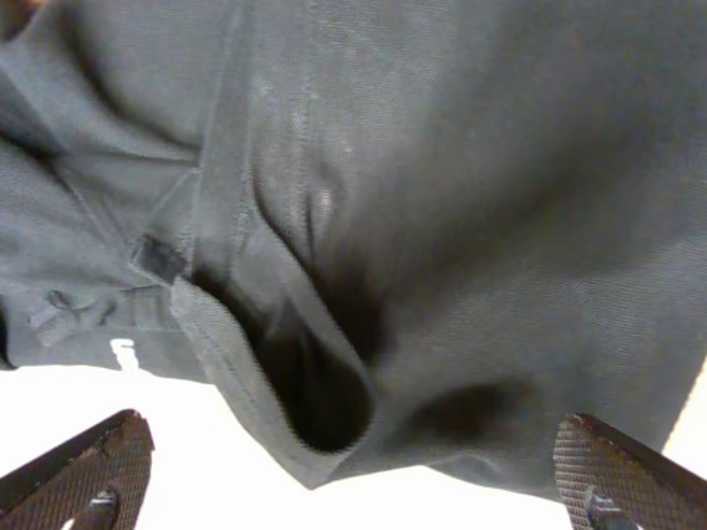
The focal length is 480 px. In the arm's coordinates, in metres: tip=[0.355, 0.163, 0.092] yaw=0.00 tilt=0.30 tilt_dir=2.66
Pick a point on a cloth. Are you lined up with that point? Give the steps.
Cloth: at (476, 292)
Going straight down, the gripper lands at: (418, 286)
Offset right in the image ≈ 0.021 m
Offset up in the image ≈ 0.000 m
Image right, in the arm's axes = (cos(yaw), sin(yaw)) = (cos(0.00), sin(0.00)) = (1.000, 0.000)
Image up, in the arm's axes = (-sin(yaw), cos(yaw)) = (0.000, 1.000)
Move = offset right × image right + offset up × image up = 0.021 × (1.000, 0.000) + 0.000 × (0.000, 1.000) = (0.021, 0.000) m
Goal = tip + move = (0.355, 0.163) + (0.021, 0.000) = (0.376, 0.163) m
Length of the move = √(0.021² + 0.000²) = 0.021 m
Lined up (within 0.02 m)? 0.021 ≥ 0.02, so no
